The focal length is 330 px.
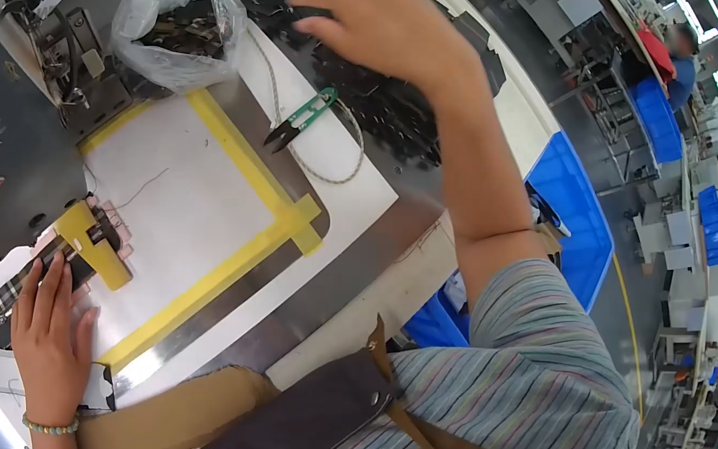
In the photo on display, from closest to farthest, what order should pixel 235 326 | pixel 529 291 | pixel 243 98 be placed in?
pixel 529 291 < pixel 235 326 < pixel 243 98

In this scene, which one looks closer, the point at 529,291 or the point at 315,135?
the point at 529,291

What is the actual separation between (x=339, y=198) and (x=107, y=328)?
0.279 metres

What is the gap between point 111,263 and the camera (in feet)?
0.830

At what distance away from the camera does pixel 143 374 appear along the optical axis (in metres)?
0.251

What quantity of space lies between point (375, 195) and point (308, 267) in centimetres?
10.9

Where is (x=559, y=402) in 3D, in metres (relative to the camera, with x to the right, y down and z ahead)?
(0.133, 0.111, 0.161)

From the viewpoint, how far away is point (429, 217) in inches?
16.01

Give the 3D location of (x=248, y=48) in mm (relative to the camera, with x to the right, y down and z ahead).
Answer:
(-123, -208, 336)

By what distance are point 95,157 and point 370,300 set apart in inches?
13.24

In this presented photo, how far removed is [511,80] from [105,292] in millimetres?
686

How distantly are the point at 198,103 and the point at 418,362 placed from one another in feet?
1.071

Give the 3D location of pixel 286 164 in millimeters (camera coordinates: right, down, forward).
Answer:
(-74, -63, 338)

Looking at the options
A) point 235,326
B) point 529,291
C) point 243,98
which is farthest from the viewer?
point 243,98

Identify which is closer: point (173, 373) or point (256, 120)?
point (173, 373)

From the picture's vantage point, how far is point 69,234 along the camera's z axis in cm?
23.5

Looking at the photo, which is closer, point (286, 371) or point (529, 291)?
point (529, 291)

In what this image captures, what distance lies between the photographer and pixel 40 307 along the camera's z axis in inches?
7.29

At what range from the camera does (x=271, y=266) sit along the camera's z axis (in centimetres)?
31.9

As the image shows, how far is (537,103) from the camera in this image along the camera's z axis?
21.84 inches

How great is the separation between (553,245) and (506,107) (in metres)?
0.305

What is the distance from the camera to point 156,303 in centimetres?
26.7

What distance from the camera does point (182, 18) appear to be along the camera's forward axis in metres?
0.298
